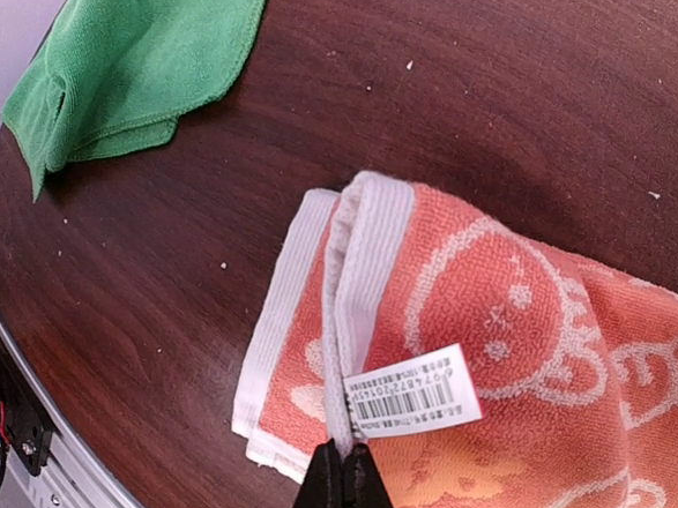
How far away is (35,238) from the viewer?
23.6 cm

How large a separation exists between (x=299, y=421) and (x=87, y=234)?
18.1 centimetres

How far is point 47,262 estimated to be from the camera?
228 millimetres

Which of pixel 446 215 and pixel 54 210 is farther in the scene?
pixel 54 210

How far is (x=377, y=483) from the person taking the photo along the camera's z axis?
0.071m

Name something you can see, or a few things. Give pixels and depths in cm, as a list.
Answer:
- barcode label [412,406]: 7.3 cm
- orange towel [516,323]: 8.8 cm

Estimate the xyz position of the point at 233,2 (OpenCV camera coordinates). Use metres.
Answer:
(-0.061, -0.145, 0.189)

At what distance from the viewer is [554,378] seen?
3.40 inches

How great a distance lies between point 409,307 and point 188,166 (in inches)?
5.92

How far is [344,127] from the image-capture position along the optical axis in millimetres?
168

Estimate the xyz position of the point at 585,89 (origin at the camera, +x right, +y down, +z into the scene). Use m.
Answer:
(0.107, -0.071, 0.136)

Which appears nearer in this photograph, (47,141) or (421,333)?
(421,333)

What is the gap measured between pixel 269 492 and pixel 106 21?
267 millimetres

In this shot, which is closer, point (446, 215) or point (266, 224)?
point (446, 215)

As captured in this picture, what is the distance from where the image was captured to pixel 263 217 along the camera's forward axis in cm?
17.6

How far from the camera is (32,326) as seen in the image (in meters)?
0.230

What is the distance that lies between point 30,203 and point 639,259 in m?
0.386

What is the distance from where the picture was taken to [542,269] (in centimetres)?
9.2
